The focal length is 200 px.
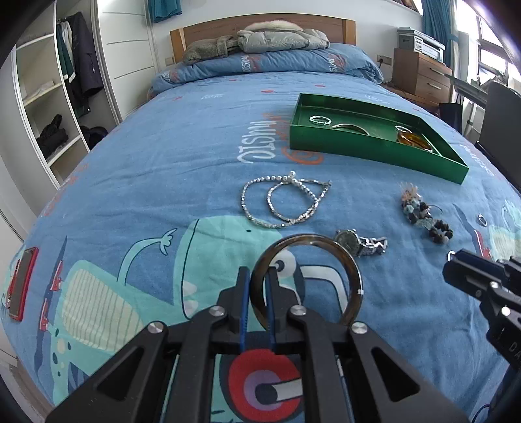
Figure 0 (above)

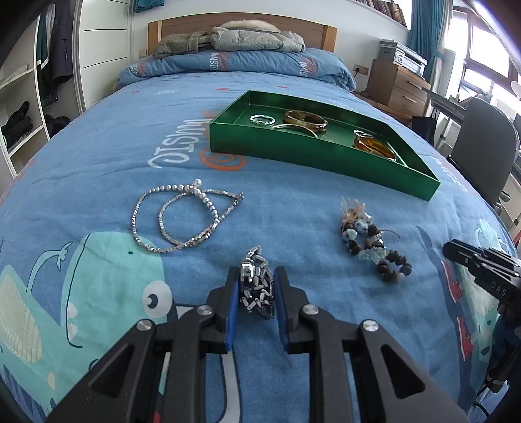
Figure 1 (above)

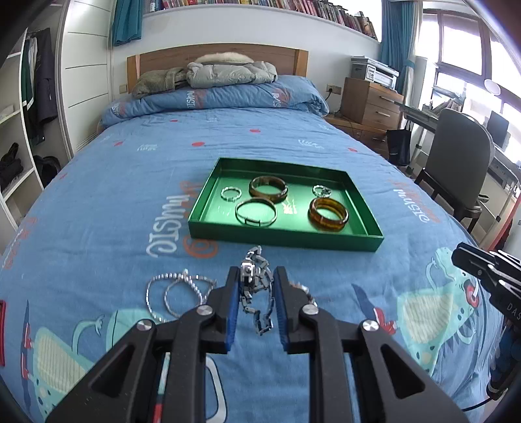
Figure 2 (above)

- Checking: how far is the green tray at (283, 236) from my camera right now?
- About 10.8 inches.
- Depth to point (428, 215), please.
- About 15.2 inches.
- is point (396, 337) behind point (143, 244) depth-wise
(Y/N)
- N.
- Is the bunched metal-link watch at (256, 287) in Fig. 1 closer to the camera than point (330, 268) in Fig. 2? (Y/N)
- Y.
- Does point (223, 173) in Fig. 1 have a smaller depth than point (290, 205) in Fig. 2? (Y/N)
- Y.
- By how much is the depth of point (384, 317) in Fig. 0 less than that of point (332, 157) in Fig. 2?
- 18.9 inches.
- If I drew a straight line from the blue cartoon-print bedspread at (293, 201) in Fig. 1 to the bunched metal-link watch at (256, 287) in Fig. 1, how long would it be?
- About 3.3 inches.
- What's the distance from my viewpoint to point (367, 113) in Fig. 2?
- About 55.1 inches.
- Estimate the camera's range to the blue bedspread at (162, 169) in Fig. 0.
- About 10.2 inches.
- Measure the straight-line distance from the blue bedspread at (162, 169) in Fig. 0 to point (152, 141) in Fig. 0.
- About 6.1 inches.
